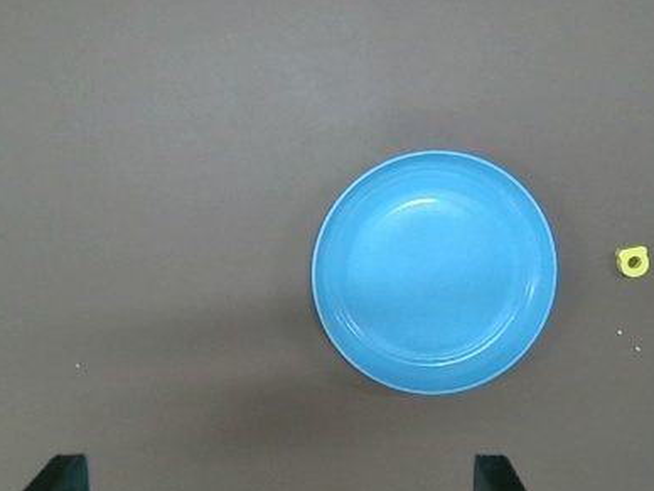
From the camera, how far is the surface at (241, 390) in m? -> 0.557
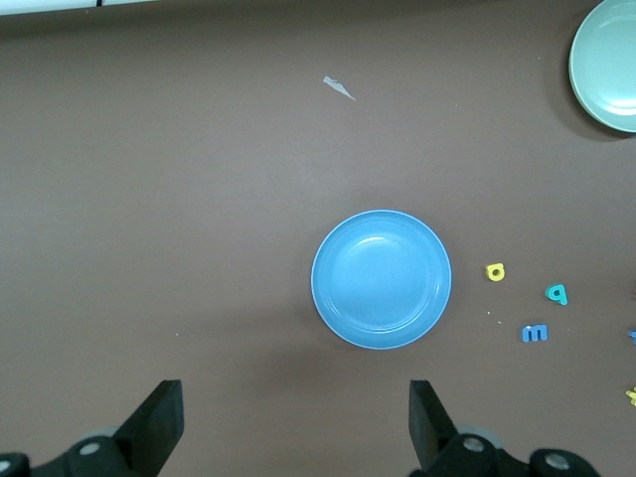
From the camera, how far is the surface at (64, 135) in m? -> 0.548
